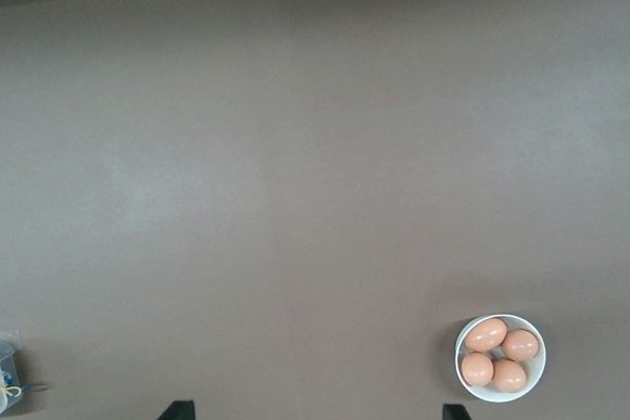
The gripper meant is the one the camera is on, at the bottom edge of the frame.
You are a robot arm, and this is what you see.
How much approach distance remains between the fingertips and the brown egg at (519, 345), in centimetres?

36.4

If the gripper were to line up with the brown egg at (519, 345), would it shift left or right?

right

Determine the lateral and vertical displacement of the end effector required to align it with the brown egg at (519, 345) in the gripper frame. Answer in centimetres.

23.2 right / 9.3 down

